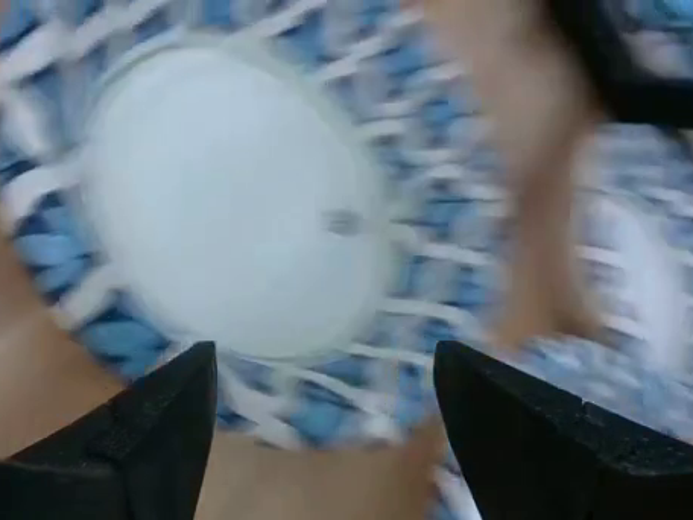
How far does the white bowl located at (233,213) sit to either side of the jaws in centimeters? 2.9 centimetres to the left
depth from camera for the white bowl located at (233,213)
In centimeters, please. Around 19.0 centimetres
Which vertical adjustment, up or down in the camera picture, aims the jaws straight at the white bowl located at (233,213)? Up
